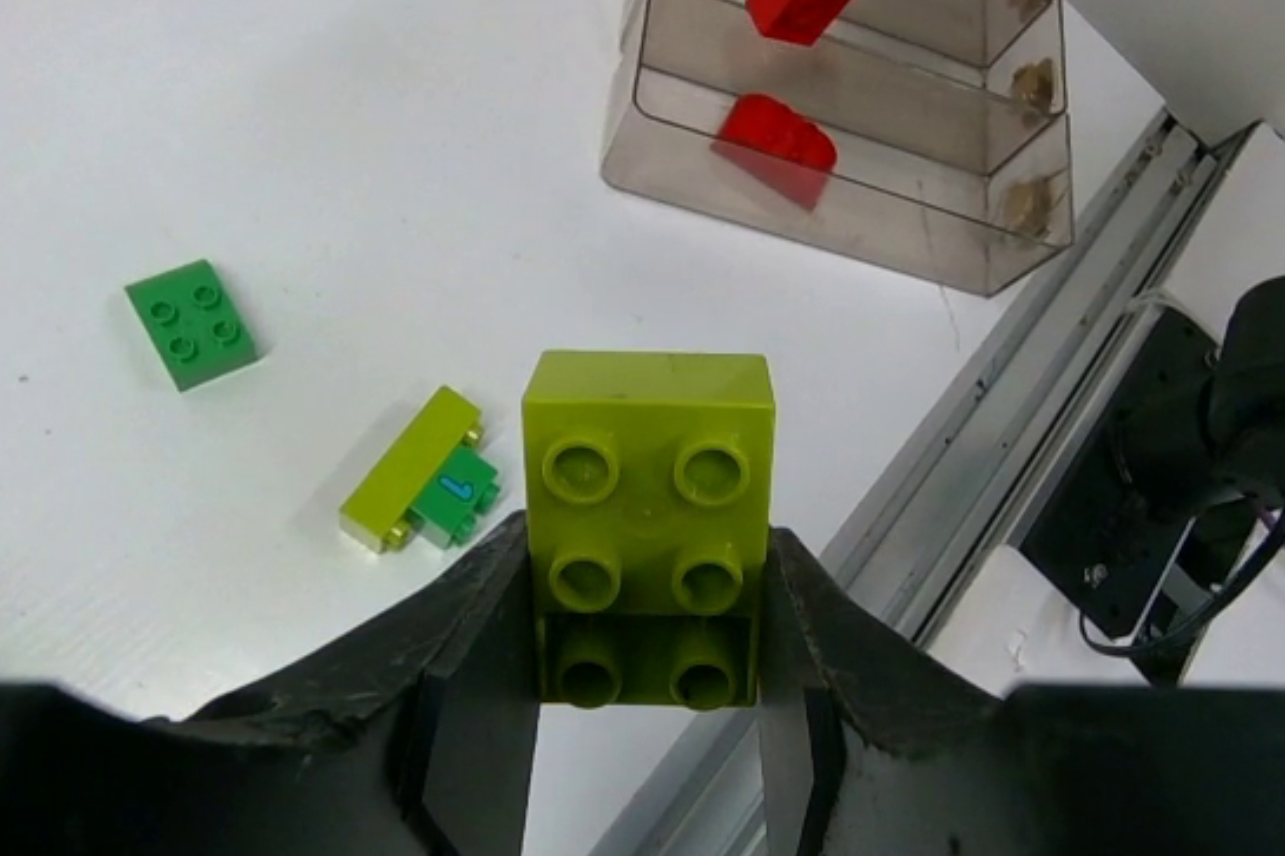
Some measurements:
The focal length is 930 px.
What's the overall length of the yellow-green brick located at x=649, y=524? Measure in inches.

2.0 inches.

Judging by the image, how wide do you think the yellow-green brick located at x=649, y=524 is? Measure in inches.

1.3 inches.

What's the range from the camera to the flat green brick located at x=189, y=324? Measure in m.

0.349 meters.

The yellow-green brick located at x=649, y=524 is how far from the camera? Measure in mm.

125 millimeters.

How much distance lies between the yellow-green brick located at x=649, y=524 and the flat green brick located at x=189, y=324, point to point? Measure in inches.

11.6 inches.

